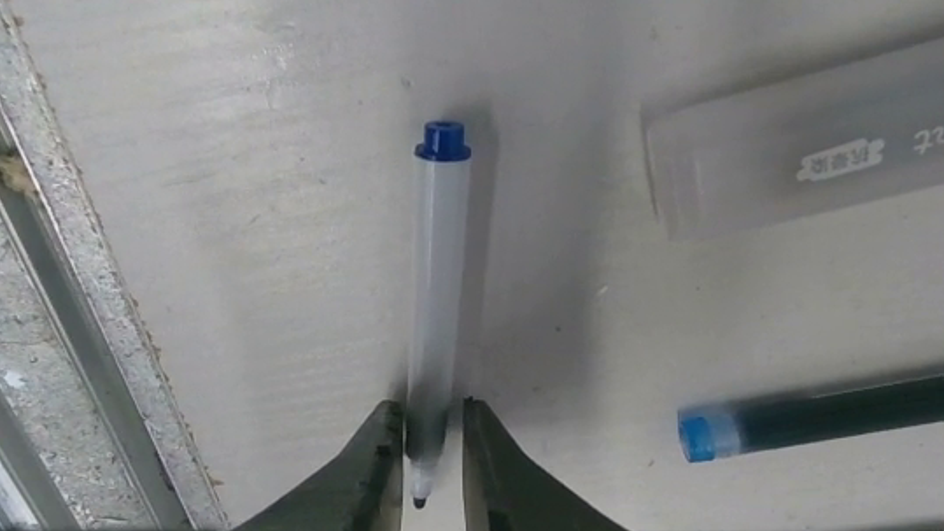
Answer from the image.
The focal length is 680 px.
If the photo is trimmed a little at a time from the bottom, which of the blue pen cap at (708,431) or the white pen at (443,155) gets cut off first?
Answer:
the blue pen cap
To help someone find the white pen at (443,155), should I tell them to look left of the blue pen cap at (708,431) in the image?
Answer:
yes
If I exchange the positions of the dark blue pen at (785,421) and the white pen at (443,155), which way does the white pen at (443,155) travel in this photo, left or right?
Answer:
right
